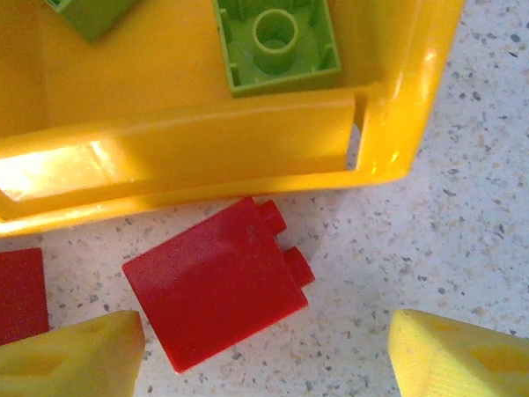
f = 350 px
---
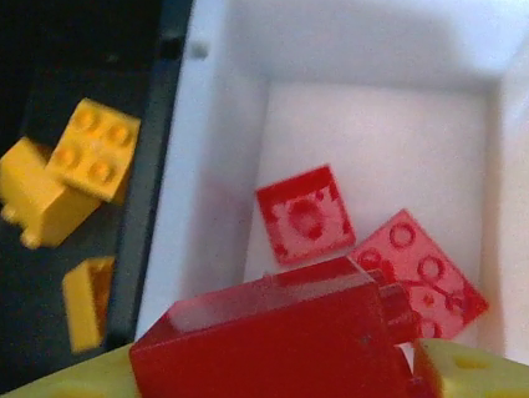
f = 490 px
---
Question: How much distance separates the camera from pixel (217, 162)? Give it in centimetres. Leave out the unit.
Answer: 16.0

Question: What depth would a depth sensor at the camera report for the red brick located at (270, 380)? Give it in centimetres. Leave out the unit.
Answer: 7.4

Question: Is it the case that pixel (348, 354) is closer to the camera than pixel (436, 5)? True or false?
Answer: True.

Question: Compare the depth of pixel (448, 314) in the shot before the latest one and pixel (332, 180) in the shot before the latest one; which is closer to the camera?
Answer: pixel (332, 180) in the shot before the latest one

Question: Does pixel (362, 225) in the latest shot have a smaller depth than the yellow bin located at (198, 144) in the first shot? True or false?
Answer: False.

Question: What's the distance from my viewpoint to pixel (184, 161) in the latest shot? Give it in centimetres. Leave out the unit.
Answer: 14.6

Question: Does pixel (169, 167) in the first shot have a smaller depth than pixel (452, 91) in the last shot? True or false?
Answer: True.

